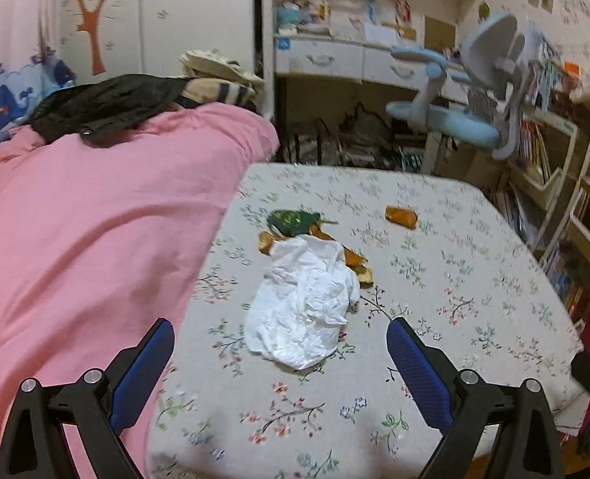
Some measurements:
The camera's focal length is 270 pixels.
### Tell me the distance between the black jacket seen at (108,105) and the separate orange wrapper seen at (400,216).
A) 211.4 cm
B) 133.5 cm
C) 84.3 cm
C)

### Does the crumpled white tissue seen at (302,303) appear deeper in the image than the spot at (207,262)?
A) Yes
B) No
B)

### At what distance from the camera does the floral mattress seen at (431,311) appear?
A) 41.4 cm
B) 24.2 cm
B)

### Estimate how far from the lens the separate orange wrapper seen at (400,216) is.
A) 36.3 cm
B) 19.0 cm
A)

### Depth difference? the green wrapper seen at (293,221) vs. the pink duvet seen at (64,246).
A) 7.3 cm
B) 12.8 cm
B)

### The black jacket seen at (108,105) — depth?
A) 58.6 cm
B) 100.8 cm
A)

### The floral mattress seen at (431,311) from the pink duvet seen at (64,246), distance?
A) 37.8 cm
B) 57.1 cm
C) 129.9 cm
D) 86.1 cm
A)

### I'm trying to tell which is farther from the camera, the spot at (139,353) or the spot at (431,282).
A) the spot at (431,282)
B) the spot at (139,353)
A)

